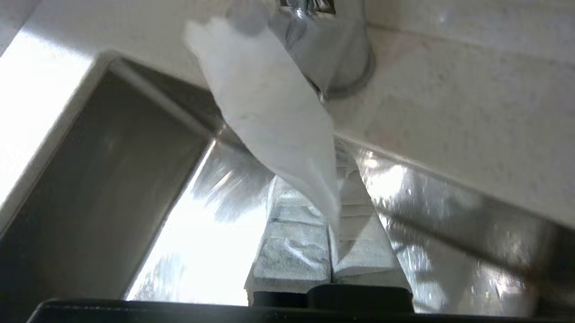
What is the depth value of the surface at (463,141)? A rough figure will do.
Maybe 18 cm.
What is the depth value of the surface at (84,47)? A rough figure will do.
Maybe 31 cm.
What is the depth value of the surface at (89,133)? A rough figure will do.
Maybe 31 cm.
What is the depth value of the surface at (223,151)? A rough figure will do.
Maybe 47 cm.
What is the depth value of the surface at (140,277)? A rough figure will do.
Maybe 45 cm.
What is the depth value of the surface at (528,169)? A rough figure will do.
Maybe 16 cm.
